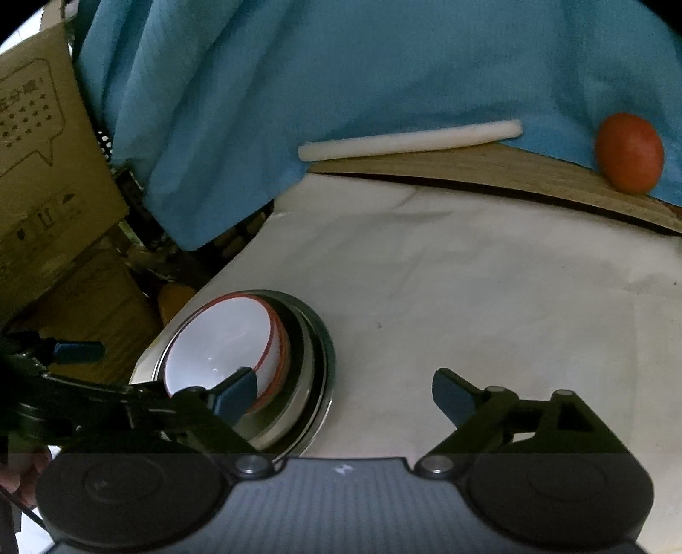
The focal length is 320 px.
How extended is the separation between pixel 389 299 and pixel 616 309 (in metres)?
0.20

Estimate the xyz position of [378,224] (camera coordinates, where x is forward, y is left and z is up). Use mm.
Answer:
(310, -30, 75)

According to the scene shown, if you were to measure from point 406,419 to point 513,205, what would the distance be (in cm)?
21.9

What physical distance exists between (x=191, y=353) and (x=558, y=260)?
28.5 centimetres

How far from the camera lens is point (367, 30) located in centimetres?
20.1

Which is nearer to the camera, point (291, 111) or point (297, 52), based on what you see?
point (297, 52)

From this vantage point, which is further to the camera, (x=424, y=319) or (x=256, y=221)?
(x=256, y=221)

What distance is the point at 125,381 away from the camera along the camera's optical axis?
0.26 meters

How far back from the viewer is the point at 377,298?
0.26m

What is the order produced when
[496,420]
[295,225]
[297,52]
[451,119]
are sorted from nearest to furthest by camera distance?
[496,420] < [297,52] < [451,119] < [295,225]

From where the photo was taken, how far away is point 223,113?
0.21 m

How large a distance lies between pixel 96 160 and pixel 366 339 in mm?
255

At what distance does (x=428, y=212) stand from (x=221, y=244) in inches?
8.70

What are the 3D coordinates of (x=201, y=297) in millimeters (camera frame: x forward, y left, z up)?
(285, 142, 2)

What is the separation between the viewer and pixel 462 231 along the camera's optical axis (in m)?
0.28

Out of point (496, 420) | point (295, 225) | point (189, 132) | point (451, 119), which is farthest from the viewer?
point (295, 225)

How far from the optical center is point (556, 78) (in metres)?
0.18

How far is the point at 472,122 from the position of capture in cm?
24.7

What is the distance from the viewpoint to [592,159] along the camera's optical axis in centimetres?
19.7

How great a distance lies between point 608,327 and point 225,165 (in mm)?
354

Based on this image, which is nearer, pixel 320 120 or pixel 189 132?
pixel 189 132

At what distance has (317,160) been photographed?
29.7cm

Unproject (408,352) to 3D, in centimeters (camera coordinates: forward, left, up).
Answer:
(22.3, -4.4, -3.9)
